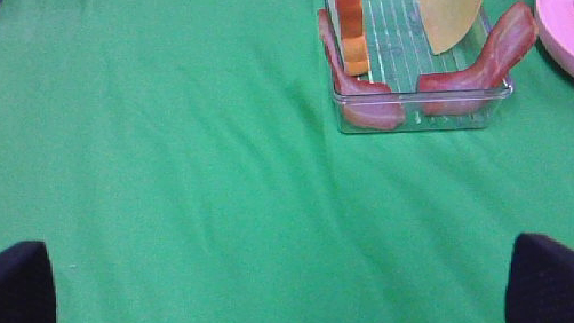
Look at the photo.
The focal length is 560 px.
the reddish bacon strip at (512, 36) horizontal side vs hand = Right
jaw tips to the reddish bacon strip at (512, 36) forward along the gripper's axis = 31.3 cm
